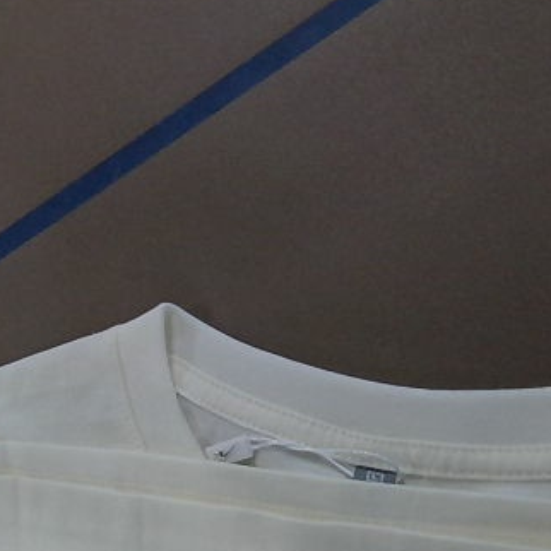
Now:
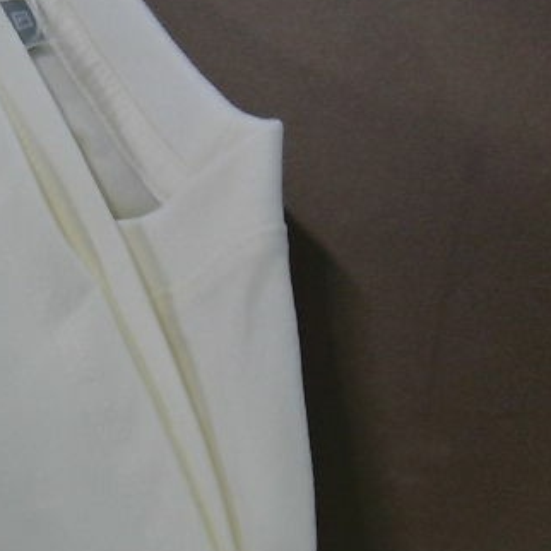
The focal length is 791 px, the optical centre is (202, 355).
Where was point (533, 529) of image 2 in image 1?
out of view
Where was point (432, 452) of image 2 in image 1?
out of view
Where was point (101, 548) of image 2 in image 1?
out of view
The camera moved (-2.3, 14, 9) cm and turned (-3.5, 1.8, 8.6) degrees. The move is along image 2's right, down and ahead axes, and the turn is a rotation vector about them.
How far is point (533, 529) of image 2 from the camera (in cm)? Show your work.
Same point in image 1: out of view, so can't triangulate
Depth: about 18.4 cm
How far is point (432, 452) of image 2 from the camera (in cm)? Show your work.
Same point in image 1: out of view, so can't triangulate
Depth: about 19.0 cm
